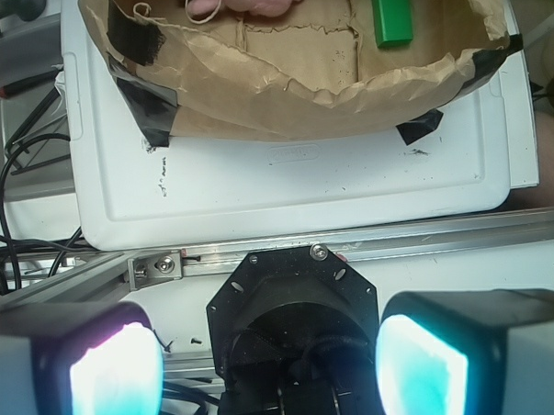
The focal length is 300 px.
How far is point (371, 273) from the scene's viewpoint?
0.971 ft

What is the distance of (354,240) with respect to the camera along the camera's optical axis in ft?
0.942

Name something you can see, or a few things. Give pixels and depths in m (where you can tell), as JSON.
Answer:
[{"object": "metal rail", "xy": [224, 257], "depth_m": 0.284}, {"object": "white board", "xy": [300, 187]}]

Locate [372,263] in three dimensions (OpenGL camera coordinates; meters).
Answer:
(0.093, -0.055, -0.296)

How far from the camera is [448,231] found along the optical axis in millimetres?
294

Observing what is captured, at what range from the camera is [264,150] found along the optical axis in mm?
282

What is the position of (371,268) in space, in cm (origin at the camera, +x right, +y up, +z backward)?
(9.2, -5.9, -29.6)

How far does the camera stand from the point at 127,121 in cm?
27.8

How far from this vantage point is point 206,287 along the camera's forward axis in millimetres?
291

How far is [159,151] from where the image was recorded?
10.92 inches

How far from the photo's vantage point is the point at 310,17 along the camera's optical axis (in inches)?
10.93
